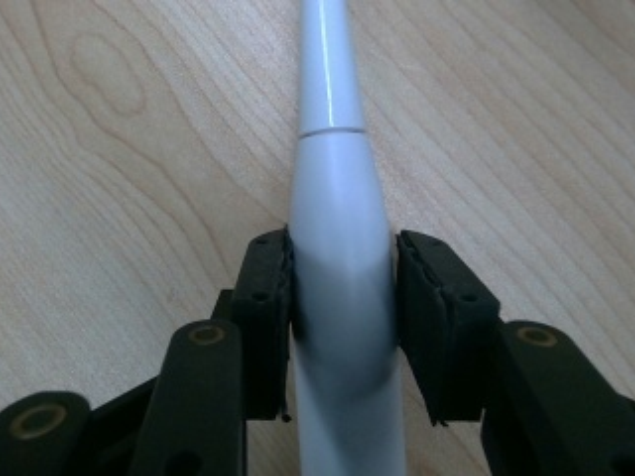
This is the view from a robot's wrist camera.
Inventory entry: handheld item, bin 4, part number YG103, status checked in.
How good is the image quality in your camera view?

The image is somewhat soft and grainy, but the scene is clear enough to make out.

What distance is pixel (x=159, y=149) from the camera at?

approximately 110 millimetres

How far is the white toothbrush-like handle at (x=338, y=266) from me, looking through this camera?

approximately 86 millimetres

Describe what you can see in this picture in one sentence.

Two black gripper fingers hold a smooth, white, tapered object with a thin seam around it, in front of a light wood-grain surface.

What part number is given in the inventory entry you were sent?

Part number YG103

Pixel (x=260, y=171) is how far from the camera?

approximately 112 millimetres

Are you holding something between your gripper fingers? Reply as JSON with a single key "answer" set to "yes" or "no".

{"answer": "yes"}

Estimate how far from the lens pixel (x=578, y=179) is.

approximately 115 millimetres

